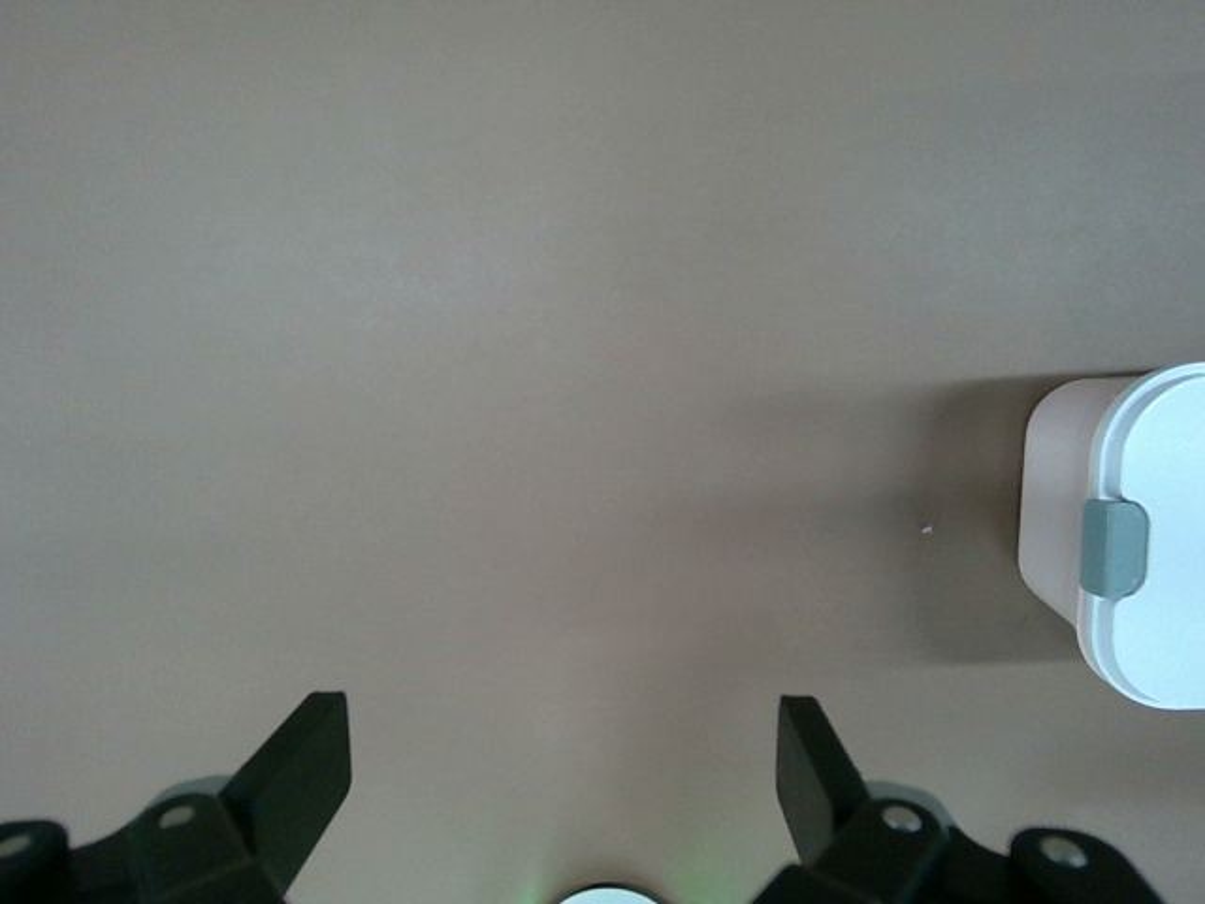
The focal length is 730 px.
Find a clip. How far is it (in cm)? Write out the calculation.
Location: (1130, 565)
Edge pixels: (1111, 600), (1116, 500)
Span in pixels = √((1116 − 1111)² + (600 − 500)²) = 100 px
Real span ≈ 6.8 cm
Distance from the camera = focal length × real span / span in pixels = 730 × 6.8 / 100 = 49.6 cm
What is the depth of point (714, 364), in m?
0.620
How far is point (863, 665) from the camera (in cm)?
66.8
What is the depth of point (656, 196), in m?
0.596
